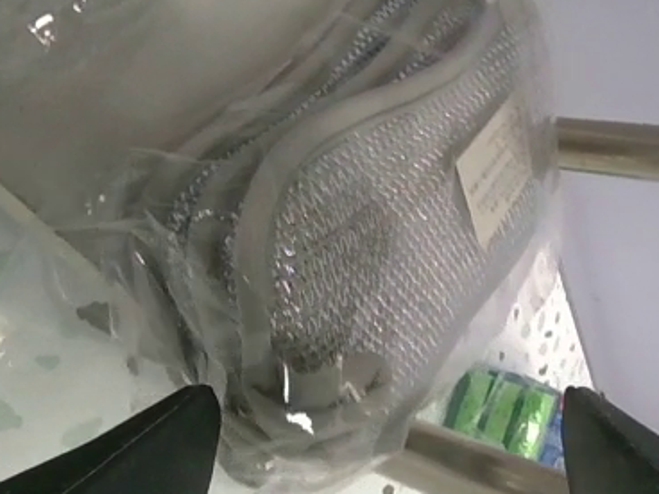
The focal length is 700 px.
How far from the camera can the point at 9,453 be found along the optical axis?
237 millimetres

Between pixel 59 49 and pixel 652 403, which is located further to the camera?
pixel 652 403

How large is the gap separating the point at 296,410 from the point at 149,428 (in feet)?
0.14

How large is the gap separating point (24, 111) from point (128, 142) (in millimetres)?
26

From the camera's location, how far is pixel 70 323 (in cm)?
24.6

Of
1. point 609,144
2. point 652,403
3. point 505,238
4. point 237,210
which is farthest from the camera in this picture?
point 652,403

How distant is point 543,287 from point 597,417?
46.5 centimetres

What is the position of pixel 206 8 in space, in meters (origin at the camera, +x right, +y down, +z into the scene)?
(-0.031, -0.061, 0.188)

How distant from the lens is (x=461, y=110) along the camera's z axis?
17.7 centimetres

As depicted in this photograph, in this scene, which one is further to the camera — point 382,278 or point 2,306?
point 2,306

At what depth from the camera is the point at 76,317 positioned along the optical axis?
0.810ft

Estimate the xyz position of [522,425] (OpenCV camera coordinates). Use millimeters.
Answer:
(126, 117, 440)

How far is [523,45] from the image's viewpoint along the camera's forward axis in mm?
197

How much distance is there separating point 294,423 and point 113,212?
66 mm

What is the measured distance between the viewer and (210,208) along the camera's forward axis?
0.15 m

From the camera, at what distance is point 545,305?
576mm

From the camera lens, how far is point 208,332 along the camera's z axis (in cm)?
15.7

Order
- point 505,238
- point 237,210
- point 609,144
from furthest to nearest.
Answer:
point 609,144 > point 505,238 > point 237,210

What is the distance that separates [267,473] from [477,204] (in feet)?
0.29

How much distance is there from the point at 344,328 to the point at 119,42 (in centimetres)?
8.4

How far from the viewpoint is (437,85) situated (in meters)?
0.17

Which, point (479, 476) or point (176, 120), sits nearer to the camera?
point (176, 120)

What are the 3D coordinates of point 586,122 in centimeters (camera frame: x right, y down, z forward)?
(11.3, -5.5, 29.8)
